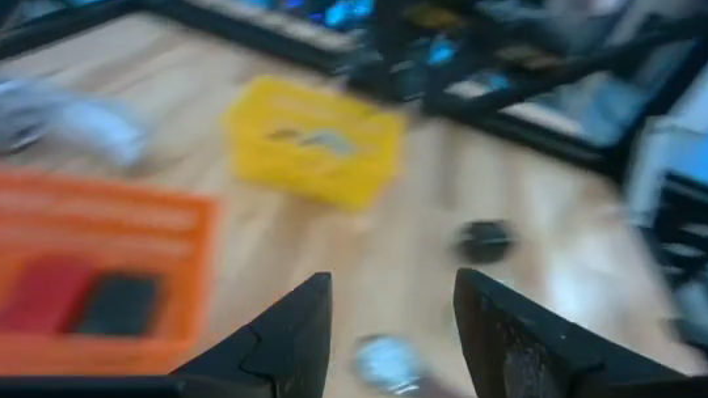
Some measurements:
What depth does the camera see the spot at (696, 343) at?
About 0.379 meters
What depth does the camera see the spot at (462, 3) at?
About 0.277 meters
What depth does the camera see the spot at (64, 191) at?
About 0.259 meters
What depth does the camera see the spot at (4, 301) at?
About 0.227 meters
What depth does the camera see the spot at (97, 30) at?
About 0.542 meters
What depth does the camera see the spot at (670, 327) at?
About 0.393 meters
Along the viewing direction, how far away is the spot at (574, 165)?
About 0.625 meters
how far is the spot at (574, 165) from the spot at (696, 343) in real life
About 0.307 meters
